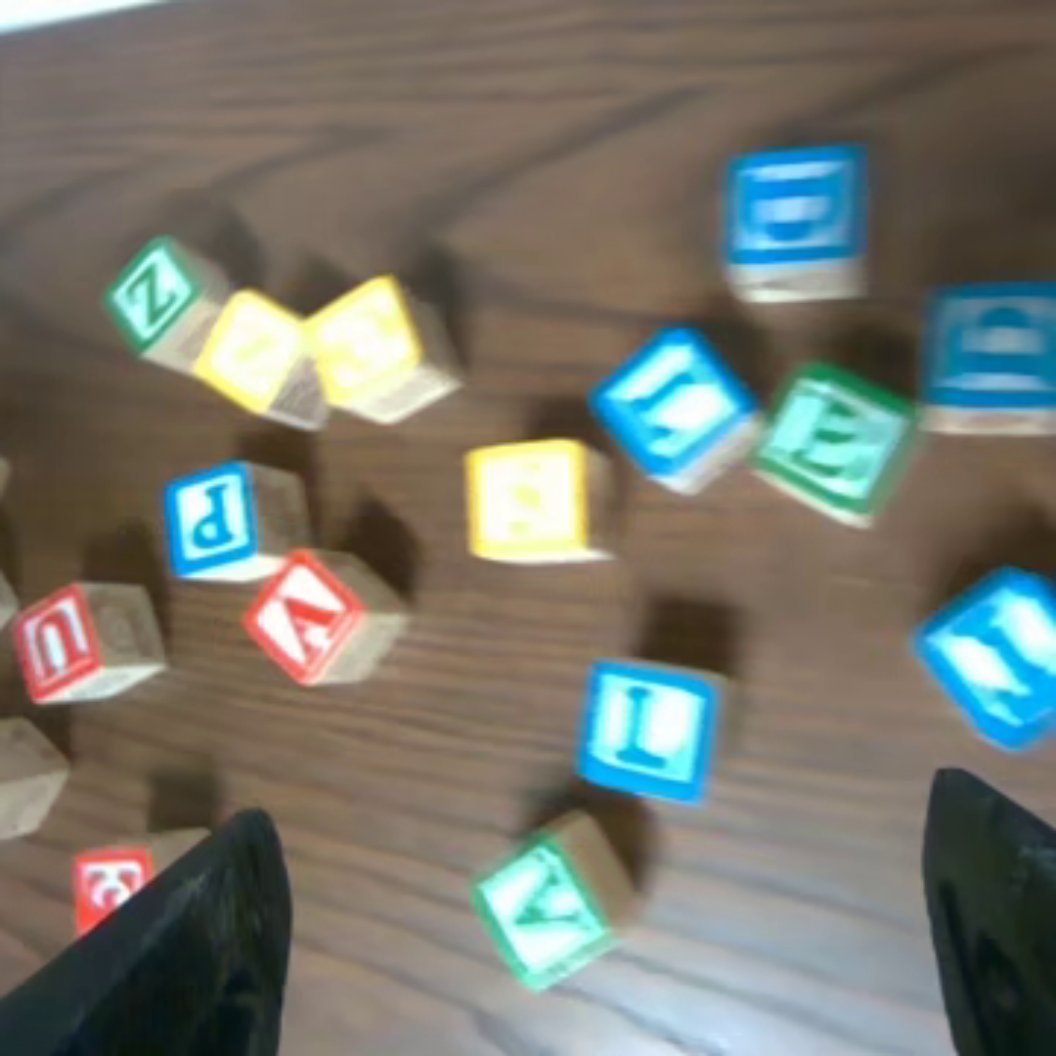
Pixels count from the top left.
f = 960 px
> how wide would u say the green block at [843, 426] is
(in centimeters) Format: JSON
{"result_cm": 3.3}
> What is the distance between the camera and the green block at [843, 426]? (in centimeters) Format: JSON
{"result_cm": 23.0}
